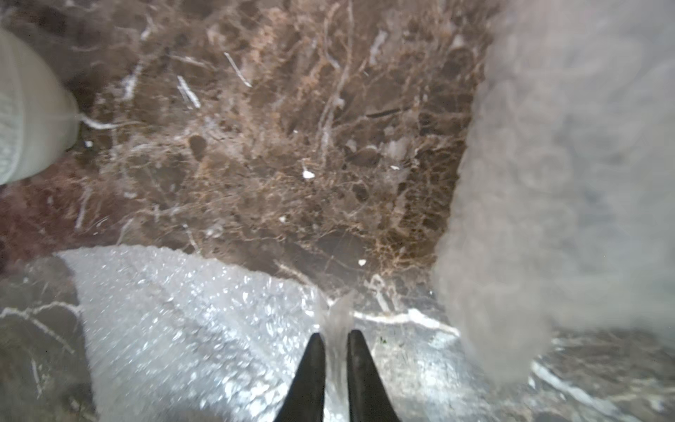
Would you say pixel (351, 86) sits under 11 inches away from the camera? (Y/N) Y
What's the distance from my viewpoint to pixel (289, 132)? Pixel (289, 132) has a depth from the camera of 5.6 inches.
is the camera less than 1 inch away from pixel (369, 406)
(Y/N) N
Camera distance of pixel (170, 261)? The z-distance from the camera to pixel (170, 261) is 7.2 inches.
Is pixel (163, 238) nearer to the camera than pixel (344, 202), or the other way round? Between pixel (344, 202) and pixel (163, 238), the one that comes first in depth is pixel (344, 202).
Can you tell how far pixel (481, 51) is from the camera? In this image, the depth of pixel (481, 51) is roughly 4.2 inches.
Distance between pixel (344, 202) and pixel (170, 261) please As the crow flies, pixel (344, 202) to pixel (170, 261) is 5.8 inches.
